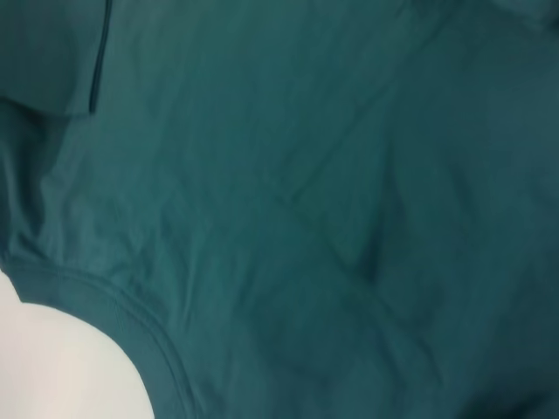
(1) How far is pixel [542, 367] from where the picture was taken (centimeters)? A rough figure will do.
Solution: 19 cm
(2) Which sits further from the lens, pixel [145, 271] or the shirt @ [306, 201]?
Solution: pixel [145, 271]
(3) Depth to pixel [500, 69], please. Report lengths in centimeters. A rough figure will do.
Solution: 22 cm
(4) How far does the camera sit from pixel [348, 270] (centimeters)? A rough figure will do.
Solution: 24 cm
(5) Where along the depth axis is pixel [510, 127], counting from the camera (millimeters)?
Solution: 209 mm
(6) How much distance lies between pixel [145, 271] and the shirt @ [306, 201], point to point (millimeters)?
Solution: 114 mm
